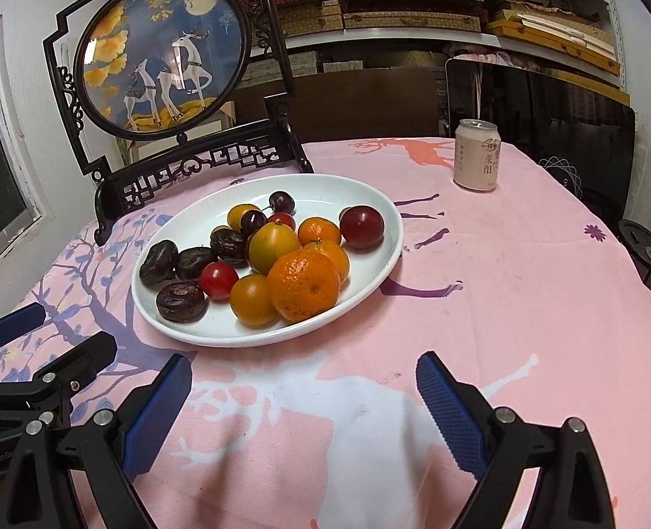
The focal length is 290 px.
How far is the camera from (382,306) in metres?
0.216

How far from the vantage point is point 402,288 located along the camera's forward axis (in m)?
0.226

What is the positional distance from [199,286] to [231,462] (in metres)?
0.141

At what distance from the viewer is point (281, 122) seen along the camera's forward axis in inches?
17.29

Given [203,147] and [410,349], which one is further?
[203,147]

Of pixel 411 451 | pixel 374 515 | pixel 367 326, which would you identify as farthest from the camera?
pixel 367 326

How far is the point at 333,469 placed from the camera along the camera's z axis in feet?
0.415

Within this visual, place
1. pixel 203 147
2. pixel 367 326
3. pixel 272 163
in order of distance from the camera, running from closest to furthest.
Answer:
pixel 367 326
pixel 203 147
pixel 272 163

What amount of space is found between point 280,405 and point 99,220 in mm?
467

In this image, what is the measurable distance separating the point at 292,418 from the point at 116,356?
0.171 m

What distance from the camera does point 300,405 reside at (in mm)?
161

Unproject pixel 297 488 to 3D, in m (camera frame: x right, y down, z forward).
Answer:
(-0.013, 0.118, 0.119)

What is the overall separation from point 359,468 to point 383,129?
112.2 cm

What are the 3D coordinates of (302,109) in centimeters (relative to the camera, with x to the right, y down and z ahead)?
(-8.2, -62.1, 104.1)

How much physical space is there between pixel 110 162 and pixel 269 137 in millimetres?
1243

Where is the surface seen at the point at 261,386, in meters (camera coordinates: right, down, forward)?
(-0.041, 0.079, 0.173)

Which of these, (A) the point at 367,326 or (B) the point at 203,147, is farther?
(B) the point at 203,147

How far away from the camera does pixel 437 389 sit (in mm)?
89

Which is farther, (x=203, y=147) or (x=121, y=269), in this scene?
(x=203, y=147)

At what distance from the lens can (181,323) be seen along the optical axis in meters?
0.203

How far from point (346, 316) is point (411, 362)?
6.1 centimetres

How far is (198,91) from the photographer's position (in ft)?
1.234

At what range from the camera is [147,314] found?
0.183m
